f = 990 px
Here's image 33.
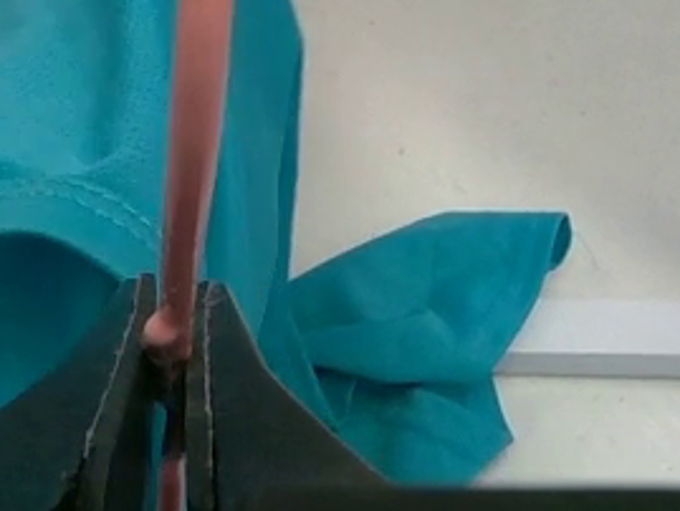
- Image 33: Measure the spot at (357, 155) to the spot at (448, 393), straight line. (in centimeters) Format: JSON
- {"value_cm": 15.3}
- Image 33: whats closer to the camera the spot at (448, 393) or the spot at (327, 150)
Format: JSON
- {"value": "spot at (448, 393)"}
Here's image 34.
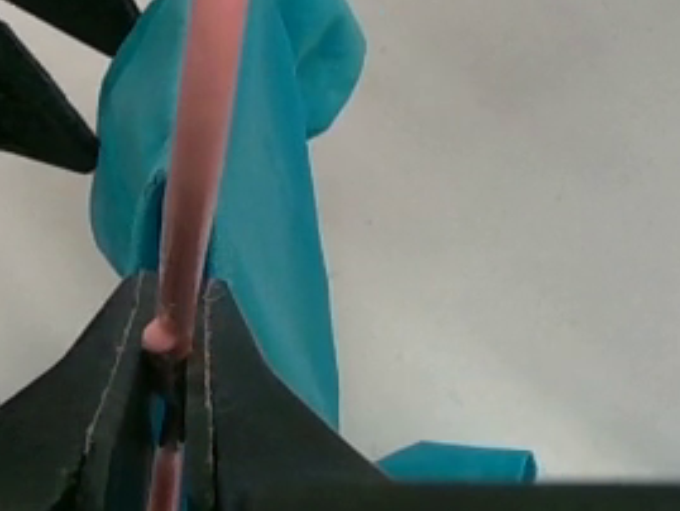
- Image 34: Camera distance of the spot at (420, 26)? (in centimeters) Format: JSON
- {"value_cm": 71.6}
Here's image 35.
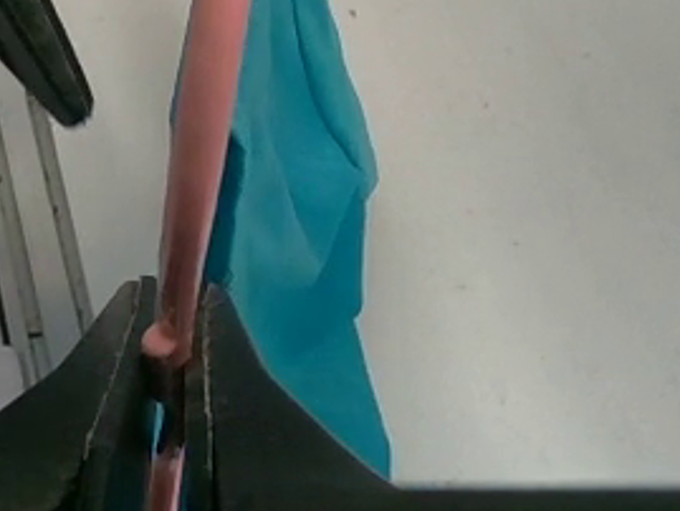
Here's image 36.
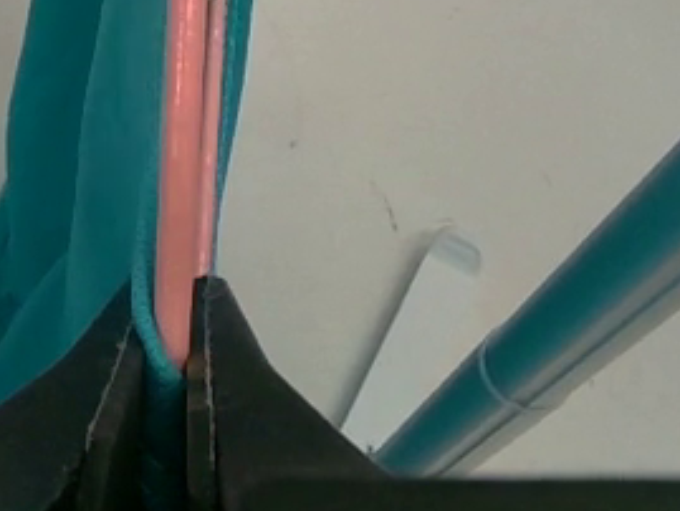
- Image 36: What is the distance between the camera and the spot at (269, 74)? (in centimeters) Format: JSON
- {"value_cm": 58.5}
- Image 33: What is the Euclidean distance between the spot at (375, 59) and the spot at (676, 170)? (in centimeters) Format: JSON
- {"value_cm": 17.2}
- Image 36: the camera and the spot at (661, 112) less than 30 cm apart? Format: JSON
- {"value": false}
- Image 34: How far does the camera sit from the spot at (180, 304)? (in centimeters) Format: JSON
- {"value_cm": 12.5}
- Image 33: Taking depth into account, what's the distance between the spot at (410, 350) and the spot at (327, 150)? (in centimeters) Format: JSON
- {"value_cm": 14.2}
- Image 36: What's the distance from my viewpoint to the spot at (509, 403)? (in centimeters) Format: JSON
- {"value_cm": 24.2}
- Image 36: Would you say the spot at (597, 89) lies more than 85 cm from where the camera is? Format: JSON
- {"value": false}
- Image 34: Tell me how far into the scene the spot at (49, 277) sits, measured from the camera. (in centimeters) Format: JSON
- {"value_cm": 60.1}
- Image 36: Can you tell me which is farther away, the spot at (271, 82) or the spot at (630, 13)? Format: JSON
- {"value": "spot at (630, 13)"}
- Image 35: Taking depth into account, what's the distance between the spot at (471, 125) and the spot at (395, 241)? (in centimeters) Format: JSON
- {"value_cm": 9.6}
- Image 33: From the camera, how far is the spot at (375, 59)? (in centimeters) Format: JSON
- {"value_cm": 57.2}
